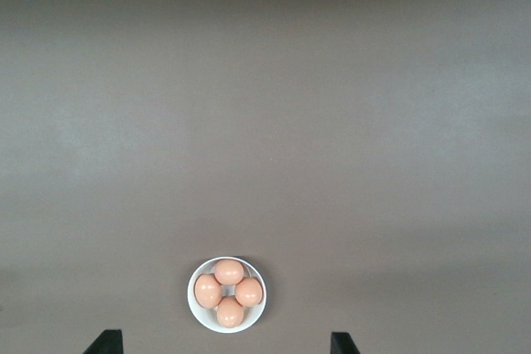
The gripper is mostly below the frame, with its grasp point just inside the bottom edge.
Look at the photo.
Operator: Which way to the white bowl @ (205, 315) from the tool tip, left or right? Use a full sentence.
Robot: To center on the white bowl @ (205, 315), the arm must translate left.
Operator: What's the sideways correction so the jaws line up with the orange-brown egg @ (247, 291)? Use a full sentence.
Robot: Measured sideways from the fingers, the position of the orange-brown egg @ (247, 291) is 6 millimeters to the right.
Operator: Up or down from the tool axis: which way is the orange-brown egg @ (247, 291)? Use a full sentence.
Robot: In the gripper's own frame, the vertical direction toward the orange-brown egg @ (247, 291) is down.
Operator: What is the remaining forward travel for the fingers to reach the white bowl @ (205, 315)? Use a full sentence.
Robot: Along the tool axis, the white bowl @ (205, 315) sits beyond the tool tip by 367 millimeters.
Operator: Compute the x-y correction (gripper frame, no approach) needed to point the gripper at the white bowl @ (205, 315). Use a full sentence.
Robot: In the end effector's frame, pointing the fingers straight at the white bowl @ (205, 315) calls for a shift of 59 millimeters to the left and 144 millimeters down.
